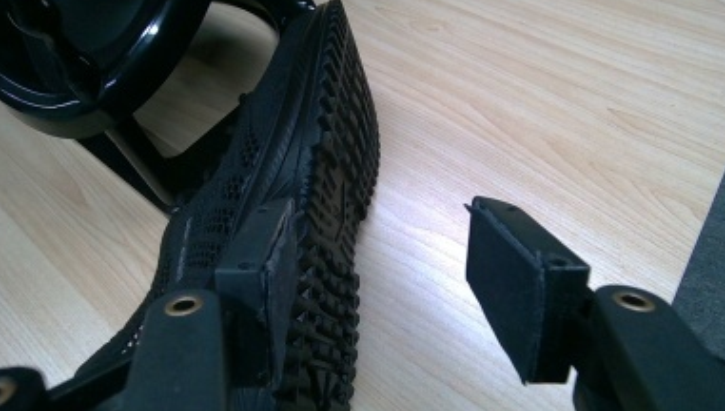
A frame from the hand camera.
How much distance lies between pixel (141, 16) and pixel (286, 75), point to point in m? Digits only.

0.071

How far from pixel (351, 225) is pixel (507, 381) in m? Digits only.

0.113

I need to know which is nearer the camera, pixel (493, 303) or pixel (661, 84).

pixel (493, 303)

